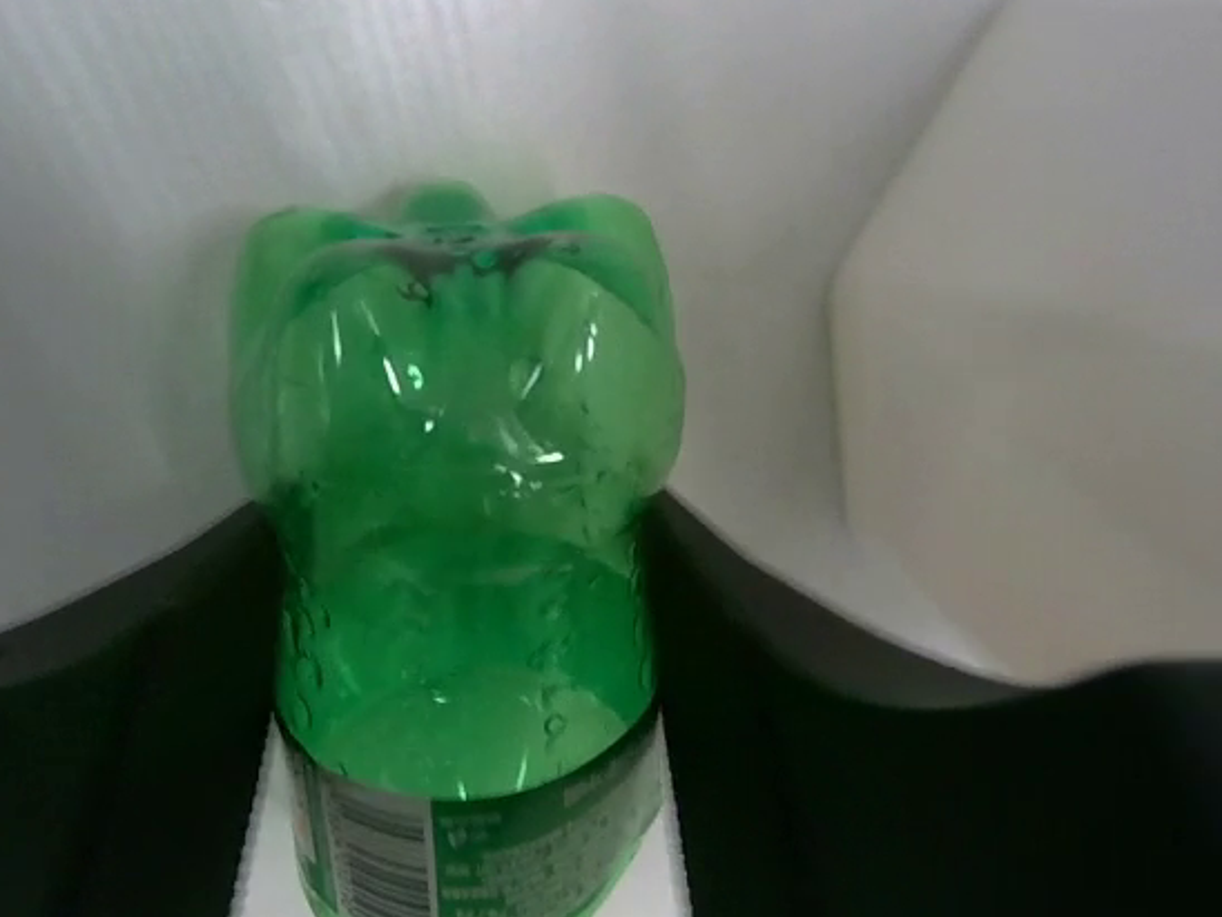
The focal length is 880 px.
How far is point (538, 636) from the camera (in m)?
0.111
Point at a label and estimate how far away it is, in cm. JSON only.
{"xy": [531, 857], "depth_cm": 11.3}
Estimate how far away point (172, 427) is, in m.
0.139
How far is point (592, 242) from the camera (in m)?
0.117
